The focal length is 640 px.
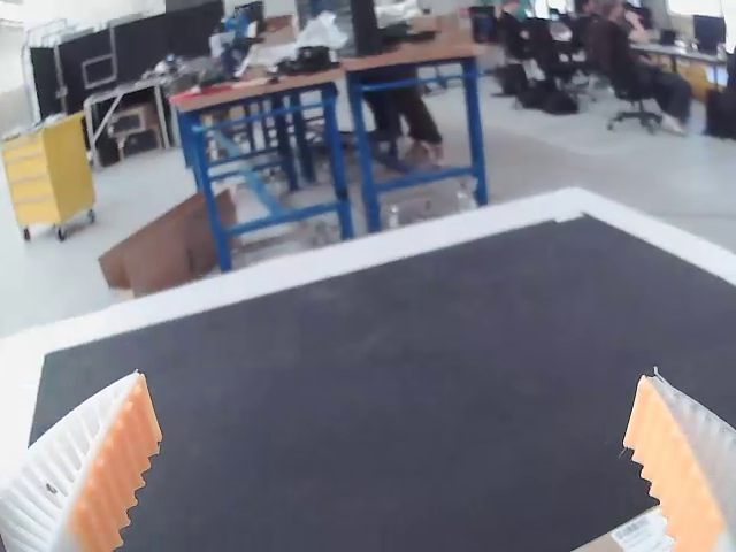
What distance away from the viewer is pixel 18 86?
4929 mm

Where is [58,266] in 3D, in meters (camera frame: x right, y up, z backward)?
(-1.823, 0.115, -2.963)

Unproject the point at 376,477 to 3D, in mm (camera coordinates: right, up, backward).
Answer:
(-18, -173, -556)

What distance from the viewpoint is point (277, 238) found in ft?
9.583

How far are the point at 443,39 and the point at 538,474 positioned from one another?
9.234ft

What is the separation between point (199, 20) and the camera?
5.036 meters

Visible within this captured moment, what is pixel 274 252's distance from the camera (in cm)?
276.8

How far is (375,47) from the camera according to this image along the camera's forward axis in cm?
268.0

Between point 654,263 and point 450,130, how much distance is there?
376.5 cm

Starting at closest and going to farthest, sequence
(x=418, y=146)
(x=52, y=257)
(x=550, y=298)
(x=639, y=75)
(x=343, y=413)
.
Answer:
(x=343, y=413) → (x=550, y=298) → (x=52, y=257) → (x=418, y=146) → (x=639, y=75)

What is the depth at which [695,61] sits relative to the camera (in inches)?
163.05

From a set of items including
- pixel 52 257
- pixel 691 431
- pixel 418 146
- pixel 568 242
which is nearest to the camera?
pixel 691 431

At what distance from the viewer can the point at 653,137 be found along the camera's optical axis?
4.305m

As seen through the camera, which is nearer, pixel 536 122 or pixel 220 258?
pixel 220 258

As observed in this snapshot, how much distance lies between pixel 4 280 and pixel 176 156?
2.330 metres

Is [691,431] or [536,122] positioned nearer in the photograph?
[691,431]

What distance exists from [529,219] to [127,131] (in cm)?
492.8

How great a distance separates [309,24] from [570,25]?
9.457ft

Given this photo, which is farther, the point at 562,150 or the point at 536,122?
the point at 536,122

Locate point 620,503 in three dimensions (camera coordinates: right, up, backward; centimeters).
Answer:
(18.9, -18.2, -47.8)

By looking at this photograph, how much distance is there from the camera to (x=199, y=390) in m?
0.721

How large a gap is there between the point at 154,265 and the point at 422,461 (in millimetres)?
2117

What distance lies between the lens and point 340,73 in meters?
2.609
